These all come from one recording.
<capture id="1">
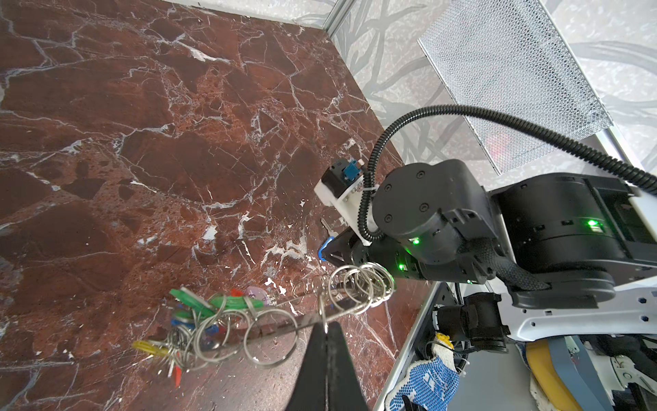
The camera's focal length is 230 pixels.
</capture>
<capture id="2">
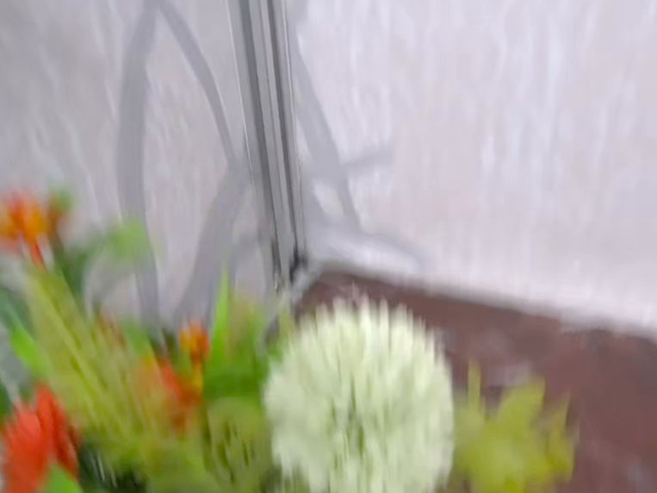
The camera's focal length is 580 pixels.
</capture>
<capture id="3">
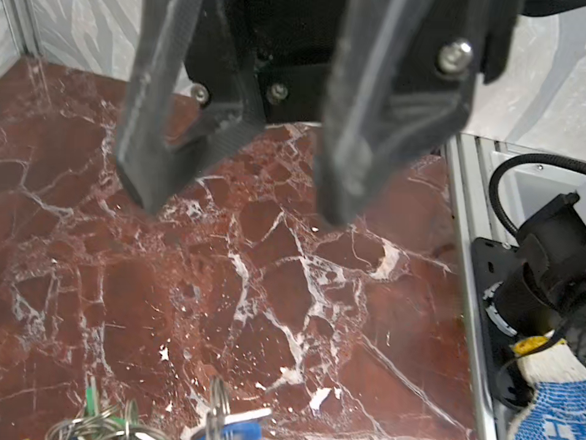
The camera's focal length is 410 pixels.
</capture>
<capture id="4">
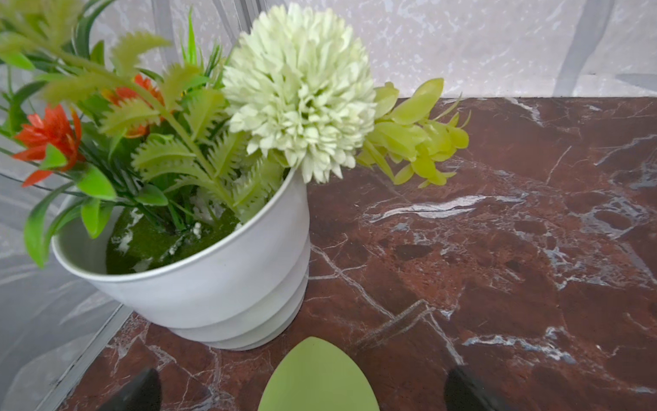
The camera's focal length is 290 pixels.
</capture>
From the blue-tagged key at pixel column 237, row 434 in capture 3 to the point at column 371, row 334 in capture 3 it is 18.6 centimeters.
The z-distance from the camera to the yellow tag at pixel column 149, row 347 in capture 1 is 23.2 centimeters.
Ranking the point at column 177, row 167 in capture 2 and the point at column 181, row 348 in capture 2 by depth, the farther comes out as the point at column 177, row 167 in capture 2.
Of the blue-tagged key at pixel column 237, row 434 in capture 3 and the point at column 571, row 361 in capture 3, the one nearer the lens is the blue-tagged key at pixel column 237, row 434 in capture 3.
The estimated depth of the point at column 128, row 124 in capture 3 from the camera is 8.3 centimeters.
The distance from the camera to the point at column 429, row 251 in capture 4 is 23.2 centimeters.
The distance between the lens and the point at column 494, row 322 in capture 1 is 39.2 centimeters.
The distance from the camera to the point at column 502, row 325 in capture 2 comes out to 45.2 centimeters.
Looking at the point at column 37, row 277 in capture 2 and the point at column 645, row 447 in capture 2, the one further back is the point at column 645, row 447 in capture 2.
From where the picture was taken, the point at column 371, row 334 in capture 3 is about 46.6 centimeters away.
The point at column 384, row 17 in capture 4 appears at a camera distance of 39.2 centimeters.
